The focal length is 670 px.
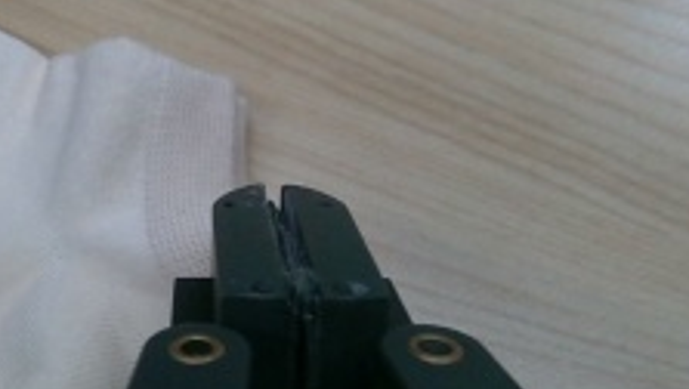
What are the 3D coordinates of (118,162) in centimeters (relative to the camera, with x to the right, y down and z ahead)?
(-4.2, -0.6, 11.9)

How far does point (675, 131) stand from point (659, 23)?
29 mm

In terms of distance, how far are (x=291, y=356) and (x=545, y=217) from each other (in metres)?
0.076

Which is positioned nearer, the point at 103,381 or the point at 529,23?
the point at 103,381

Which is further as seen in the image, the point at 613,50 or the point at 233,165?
the point at 613,50

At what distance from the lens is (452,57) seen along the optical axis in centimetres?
15.8

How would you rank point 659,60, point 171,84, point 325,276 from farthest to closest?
1. point 659,60
2. point 171,84
3. point 325,276

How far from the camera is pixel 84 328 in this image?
3.95 inches

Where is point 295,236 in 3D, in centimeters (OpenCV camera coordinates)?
(-0.7, 0.6, 9.1)

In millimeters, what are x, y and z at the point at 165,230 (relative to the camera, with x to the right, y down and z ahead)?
(-30, 6, 110)

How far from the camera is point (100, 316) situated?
10.2 centimetres

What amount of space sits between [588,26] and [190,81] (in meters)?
0.091

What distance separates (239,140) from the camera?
128 mm

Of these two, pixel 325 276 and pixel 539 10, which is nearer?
pixel 325 276

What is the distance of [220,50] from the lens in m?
0.160

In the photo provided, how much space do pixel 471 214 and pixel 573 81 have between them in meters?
0.040

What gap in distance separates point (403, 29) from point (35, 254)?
98 mm

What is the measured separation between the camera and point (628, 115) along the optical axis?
0.493ft

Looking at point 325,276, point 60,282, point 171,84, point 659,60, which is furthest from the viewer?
point 659,60

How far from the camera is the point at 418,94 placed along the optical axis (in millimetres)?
153

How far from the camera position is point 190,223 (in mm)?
111

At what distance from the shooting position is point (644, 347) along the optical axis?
12.6cm

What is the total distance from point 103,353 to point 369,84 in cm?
8.6
